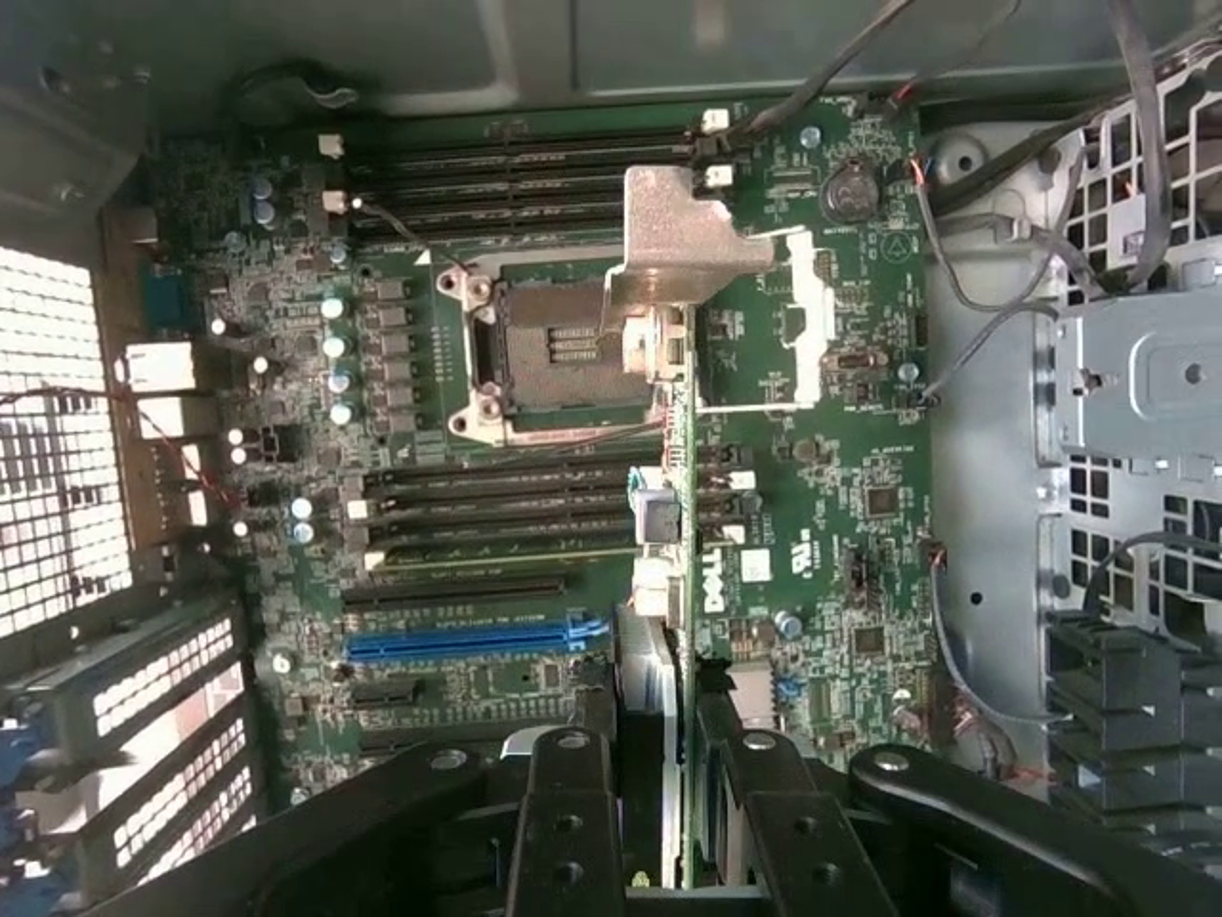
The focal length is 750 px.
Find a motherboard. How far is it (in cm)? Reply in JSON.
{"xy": [478, 449], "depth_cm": 30.2}
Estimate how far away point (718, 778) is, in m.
0.108
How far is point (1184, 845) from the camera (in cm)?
24.6
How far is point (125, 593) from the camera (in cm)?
26.3
